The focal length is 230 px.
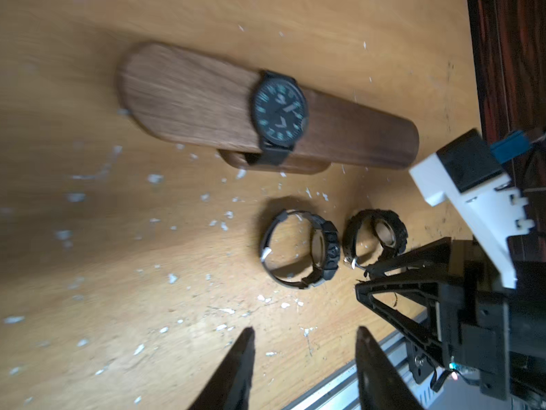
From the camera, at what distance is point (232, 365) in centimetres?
7.3

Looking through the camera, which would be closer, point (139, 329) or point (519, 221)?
point (519, 221)

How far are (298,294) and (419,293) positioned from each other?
0.408ft

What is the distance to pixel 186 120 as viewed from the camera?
135 mm

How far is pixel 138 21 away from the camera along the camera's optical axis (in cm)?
20.6

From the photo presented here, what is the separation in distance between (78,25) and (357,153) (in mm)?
232

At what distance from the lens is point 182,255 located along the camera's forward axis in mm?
210

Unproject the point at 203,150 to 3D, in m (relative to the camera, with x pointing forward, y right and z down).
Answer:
(0.220, -0.061, -0.046)

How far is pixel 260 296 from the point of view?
23.7 centimetres

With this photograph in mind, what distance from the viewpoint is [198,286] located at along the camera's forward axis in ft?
0.70

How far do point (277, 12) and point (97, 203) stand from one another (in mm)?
252

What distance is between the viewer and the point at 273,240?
24.5 cm

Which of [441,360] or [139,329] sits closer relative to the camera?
[441,360]

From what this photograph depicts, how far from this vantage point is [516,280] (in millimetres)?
134

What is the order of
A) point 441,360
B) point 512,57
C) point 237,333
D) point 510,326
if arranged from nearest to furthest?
point 510,326, point 441,360, point 237,333, point 512,57

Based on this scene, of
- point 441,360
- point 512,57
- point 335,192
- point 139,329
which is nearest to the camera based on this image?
point 441,360

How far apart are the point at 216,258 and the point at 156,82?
0.466ft

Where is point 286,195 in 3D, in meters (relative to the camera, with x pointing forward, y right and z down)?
(0.254, 0.017, -0.009)

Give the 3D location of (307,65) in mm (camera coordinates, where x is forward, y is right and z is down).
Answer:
(274, 43, -156)

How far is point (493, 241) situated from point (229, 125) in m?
0.17

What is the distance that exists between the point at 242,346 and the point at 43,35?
0.24m

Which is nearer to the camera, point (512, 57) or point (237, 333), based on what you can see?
point (237, 333)

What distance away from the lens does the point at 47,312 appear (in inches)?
6.93
